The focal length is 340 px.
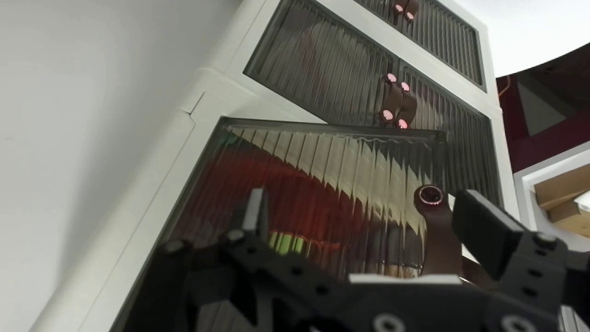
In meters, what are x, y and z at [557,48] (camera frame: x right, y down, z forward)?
(0.550, -0.248, 0.712)

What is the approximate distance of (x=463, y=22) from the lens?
68.4 centimetres

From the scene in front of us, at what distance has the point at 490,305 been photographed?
0.255 feet

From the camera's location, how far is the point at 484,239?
0.133 metres

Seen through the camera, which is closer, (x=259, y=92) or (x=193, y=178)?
(x=193, y=178)

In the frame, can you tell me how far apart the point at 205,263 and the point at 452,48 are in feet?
2.114

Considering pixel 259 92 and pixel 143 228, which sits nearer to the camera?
pixel 143 228

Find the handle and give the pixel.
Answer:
(438, 240)

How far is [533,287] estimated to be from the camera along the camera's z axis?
0.086m

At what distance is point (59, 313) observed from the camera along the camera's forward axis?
0.200 meters

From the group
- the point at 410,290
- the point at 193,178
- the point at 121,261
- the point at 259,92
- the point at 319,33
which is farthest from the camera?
the point at 319,33

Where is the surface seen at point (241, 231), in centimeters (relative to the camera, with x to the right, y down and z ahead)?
(-1.9, 2.2, 11.7)

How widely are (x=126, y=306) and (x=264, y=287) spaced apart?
0.171m

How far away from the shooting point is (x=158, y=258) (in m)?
0.103

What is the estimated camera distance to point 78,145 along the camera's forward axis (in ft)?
1.767

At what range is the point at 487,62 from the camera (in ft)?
2.148

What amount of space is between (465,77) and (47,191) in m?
0.689

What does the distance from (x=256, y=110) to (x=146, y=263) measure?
0.175 m
